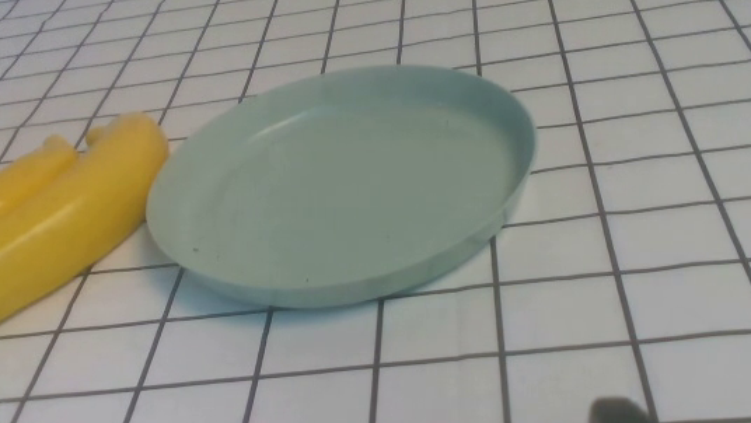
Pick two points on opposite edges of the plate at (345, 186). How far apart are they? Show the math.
Physical size: about 18.9 cm
Opposite edges: (153, 235), (534, 140)
Size in pixels = sqrt((534 - 153)^2 + (235 - 140)^2) = 393 px
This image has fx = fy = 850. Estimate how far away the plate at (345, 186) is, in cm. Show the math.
Distance = focal length * physical size / size in pixels = 850 * 18.9 / 393 = 40.9 cm
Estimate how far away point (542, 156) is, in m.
0.43
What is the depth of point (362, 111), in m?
0.49
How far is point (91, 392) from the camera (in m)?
0.35
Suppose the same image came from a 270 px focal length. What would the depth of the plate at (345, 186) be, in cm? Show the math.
Distance = focal length * physical size / size in pixels = 270 * 18.9 / 393 = 13.0 cm
